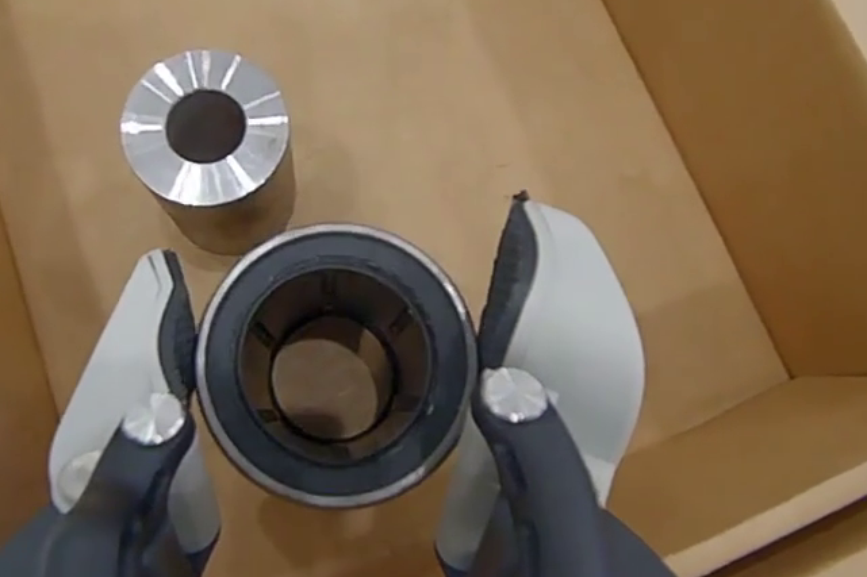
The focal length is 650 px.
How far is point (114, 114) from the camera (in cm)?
19.5
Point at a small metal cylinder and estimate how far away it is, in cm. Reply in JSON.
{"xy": [207, 118], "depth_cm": 14.5}
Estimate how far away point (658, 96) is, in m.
0.200
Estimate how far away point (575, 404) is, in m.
0.094
